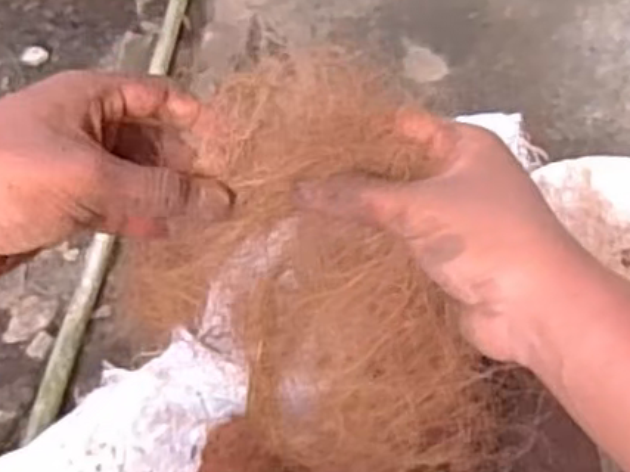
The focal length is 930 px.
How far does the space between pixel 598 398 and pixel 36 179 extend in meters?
0.237

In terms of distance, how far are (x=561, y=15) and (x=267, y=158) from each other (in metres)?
0.843

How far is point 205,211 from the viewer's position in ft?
1.389

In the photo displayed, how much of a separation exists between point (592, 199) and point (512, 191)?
57.1 cm

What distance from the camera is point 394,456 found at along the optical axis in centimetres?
45.5

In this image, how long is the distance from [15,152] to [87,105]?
43mm

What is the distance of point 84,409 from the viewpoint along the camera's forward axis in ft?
2.759

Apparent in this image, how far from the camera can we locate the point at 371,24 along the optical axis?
3.865 feet

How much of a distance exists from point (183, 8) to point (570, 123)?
19.74 inches

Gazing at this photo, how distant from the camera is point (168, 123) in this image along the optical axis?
1.473 ft

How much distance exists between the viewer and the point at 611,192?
93.7 centimetres

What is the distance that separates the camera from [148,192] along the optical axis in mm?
401

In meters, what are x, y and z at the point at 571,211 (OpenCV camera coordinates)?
(0.258, -0.025, 0.917)

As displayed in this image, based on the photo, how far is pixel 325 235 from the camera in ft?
1.416

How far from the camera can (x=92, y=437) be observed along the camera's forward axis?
2.717 ft

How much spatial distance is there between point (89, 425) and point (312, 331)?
0.461 m

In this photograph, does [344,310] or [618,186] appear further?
[618,186]

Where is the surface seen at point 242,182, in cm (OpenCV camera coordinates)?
(-3.3, -2.5, 43.5)

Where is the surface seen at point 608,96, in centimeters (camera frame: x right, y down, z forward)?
(35.4, -16.8, 108.9)
